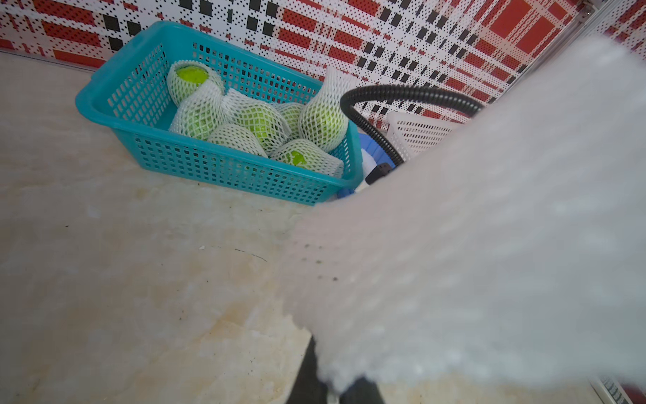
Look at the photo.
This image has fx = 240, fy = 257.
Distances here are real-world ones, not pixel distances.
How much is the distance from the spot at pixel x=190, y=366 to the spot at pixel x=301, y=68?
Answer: About 0.55 m.
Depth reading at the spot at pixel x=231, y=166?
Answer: About 0.34 m.
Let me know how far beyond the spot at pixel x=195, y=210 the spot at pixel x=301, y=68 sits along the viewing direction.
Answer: About 0.20 m.
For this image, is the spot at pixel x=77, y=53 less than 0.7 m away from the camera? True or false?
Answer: True.
